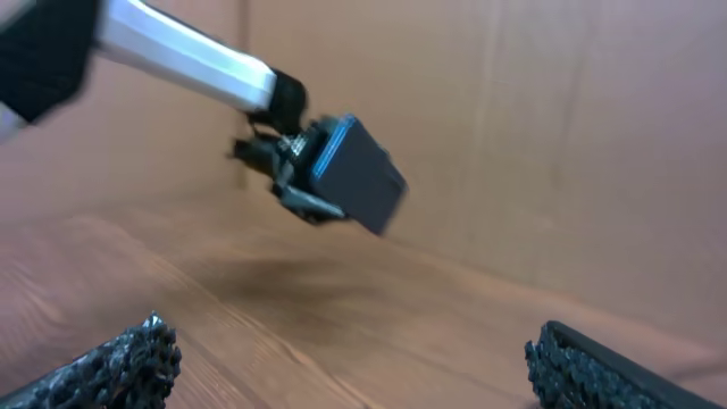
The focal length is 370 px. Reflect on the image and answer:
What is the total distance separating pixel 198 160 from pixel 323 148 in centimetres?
76.1

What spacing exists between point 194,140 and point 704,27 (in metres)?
1.059

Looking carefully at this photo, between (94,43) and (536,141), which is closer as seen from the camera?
(94,43)

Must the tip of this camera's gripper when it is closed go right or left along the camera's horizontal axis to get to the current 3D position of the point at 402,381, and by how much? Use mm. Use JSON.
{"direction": "right", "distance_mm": 46}

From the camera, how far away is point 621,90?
506 millimetres

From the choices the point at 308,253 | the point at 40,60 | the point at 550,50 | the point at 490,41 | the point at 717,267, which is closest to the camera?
the point at 40,60

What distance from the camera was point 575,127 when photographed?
0.548 m

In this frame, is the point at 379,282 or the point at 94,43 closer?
the point at 94,43

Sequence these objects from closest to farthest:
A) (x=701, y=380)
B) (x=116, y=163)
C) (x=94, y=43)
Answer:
(x=94, y=43), (x=701, y=380), (x=116, y=163)

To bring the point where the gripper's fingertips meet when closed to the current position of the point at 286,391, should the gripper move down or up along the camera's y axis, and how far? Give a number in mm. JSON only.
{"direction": "down", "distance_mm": 156}

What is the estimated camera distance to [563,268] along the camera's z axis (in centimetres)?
58.5

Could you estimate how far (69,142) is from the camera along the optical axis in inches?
32.41

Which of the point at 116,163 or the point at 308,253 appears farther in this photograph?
the point at 116,163

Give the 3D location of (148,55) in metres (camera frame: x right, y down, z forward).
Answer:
(-0.199, -0.139, 0.343)

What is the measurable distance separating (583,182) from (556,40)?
0.712ft

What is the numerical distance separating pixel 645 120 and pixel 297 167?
0.470 metres

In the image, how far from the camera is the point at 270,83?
0.435m

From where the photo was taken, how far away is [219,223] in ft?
2.722

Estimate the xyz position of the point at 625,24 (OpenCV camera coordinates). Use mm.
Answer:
(359, -242, 494)

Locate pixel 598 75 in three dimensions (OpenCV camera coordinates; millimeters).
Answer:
(339, -182, 522)

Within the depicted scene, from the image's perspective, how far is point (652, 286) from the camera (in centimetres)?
51.5

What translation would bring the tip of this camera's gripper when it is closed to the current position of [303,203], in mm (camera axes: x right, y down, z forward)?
(-61, -34, 303)

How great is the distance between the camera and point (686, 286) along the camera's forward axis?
19.36 inches

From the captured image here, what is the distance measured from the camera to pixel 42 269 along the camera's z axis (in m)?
0.583

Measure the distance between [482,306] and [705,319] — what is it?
11.11 inches

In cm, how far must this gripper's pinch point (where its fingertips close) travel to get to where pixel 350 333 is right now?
39.8

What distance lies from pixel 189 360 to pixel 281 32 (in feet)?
2.646
